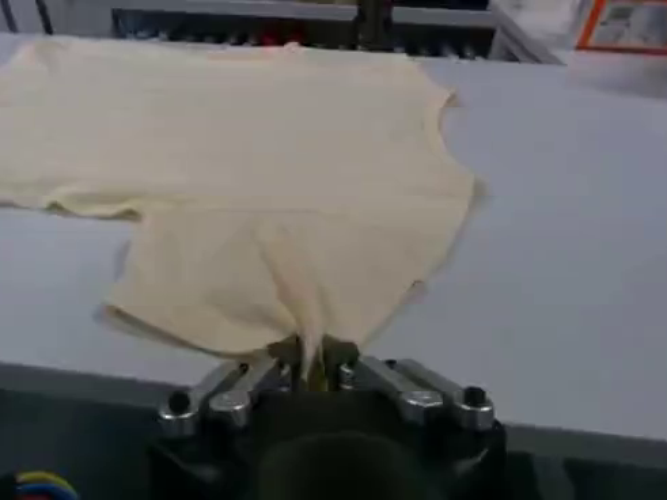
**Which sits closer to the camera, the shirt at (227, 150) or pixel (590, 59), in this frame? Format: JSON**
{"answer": "shirt at (227, 150)"}

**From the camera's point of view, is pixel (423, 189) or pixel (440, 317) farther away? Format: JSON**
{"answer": "pixel (423, 189)"}

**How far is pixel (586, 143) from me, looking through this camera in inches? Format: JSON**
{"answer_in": 17.9}

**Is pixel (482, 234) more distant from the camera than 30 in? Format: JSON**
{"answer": false}

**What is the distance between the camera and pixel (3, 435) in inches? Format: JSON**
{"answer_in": 38.5}

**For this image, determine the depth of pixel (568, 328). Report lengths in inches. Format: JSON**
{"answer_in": 10.5}

